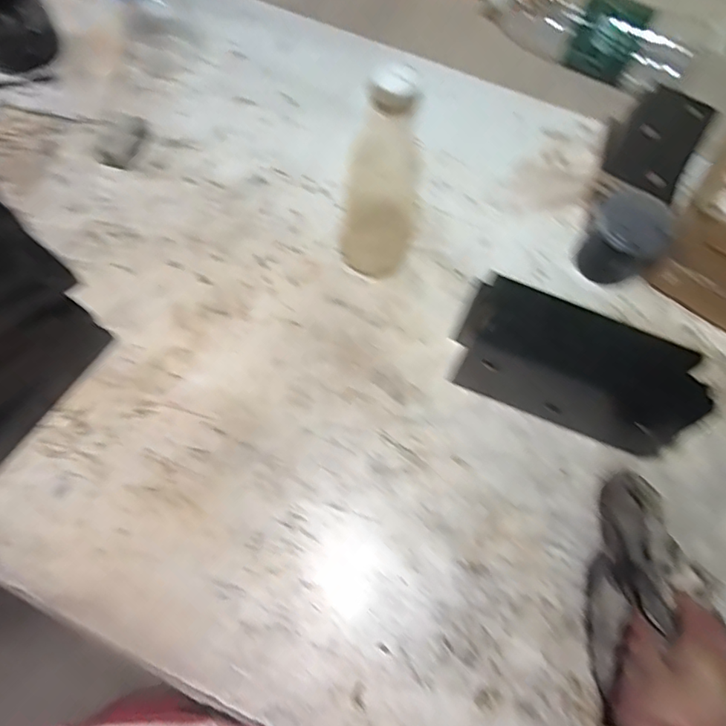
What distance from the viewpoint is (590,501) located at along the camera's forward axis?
50.6 centimetres

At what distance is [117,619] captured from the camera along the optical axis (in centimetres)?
43.6

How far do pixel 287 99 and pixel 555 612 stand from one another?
2.398 feet

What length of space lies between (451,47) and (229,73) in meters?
0.373

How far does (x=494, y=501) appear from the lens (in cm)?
49.5

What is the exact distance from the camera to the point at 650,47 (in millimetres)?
736

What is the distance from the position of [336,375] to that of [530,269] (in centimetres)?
27.4

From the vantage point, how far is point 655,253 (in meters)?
0.584

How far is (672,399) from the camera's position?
474mm

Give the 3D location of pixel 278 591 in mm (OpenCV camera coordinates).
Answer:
(-71, 193, 451)

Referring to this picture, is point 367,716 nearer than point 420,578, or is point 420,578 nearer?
point 367,716

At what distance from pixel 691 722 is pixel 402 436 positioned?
299mm

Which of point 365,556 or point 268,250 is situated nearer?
point 365,556

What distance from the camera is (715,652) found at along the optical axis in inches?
15.73

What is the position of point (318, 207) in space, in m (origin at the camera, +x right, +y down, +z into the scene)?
(-0.056, -0.194, 0.657)

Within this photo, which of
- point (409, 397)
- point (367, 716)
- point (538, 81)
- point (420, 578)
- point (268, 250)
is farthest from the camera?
point (538, 81)

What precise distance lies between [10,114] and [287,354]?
20.20 inches

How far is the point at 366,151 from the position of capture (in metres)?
0.491

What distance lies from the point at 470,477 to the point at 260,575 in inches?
8.21

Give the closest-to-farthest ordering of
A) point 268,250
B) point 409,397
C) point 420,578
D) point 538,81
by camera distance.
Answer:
point 420,578 < point 409,397 < point 268,250 < point 538,81

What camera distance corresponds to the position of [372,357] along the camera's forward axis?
22.01 inches

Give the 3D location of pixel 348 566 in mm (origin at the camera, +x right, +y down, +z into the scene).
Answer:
(-13, 177, 463)
